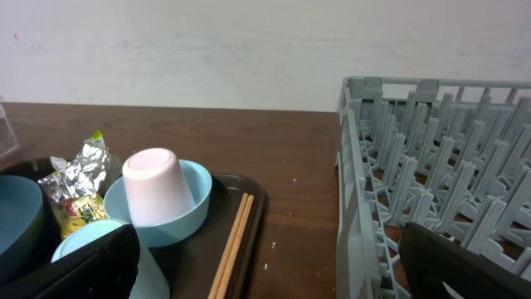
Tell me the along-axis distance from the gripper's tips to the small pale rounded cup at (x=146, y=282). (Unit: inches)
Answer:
~3.1 in
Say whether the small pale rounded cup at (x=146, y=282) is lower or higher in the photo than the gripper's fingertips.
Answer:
Lower
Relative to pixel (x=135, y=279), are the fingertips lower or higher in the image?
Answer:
Higher
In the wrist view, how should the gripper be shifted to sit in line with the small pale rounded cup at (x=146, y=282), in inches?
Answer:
Left by 3.7 in / down by 4.7 in
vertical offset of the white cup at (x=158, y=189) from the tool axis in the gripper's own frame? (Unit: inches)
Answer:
Down by 3.2 in
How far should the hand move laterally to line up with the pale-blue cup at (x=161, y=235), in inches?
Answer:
Left by 4.2 in
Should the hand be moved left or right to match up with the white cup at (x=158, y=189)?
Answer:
Left
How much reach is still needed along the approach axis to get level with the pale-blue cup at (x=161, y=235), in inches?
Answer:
~5.7 in
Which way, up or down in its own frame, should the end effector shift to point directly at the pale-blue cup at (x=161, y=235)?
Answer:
Down
